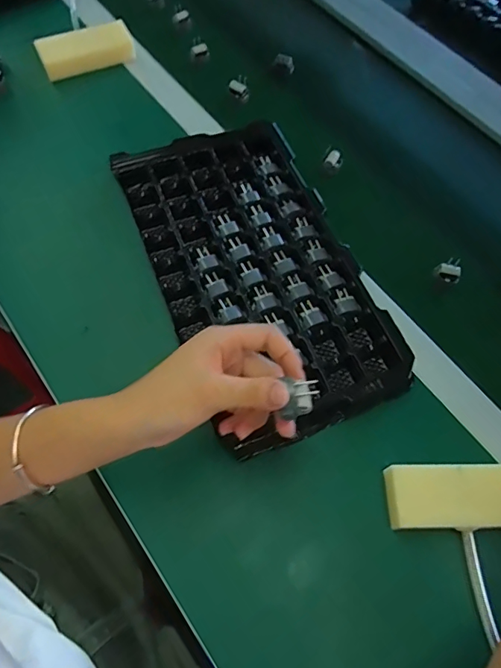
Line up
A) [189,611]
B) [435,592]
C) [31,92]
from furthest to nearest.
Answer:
[31,92] > [189,611] > [435,592]

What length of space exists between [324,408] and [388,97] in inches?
36.45

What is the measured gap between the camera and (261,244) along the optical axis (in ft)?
1.639

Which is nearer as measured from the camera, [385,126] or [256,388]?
[256,388]

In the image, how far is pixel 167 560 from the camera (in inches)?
17.98

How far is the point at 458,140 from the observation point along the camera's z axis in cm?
99.6

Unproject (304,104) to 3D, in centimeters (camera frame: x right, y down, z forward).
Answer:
(13.4, -57.0, 116.2)

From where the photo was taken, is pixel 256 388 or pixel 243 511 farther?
pixel 243 511

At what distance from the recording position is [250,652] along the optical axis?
41.2 centimetres

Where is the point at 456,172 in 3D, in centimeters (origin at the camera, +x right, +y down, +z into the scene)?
(45.1, -35.4, 102.7)

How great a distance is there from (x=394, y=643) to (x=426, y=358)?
0.854 feet

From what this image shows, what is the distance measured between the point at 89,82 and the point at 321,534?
0.633 metres

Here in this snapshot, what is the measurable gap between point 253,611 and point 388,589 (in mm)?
124

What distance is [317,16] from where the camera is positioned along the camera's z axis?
101.3cm

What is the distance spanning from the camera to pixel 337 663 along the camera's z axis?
38.8 centimetres

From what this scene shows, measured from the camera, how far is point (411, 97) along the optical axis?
1032mm

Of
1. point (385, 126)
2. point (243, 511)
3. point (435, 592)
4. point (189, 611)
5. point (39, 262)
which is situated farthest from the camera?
point (385, 126)

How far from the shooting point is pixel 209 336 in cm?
33.2

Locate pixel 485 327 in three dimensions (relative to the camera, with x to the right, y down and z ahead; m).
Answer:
(0.512, -0.014, 1.021)

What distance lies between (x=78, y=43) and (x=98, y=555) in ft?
2.084

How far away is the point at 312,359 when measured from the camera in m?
0.437

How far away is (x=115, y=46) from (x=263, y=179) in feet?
0.986

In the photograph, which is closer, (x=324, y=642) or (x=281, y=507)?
(x=324, y=642)
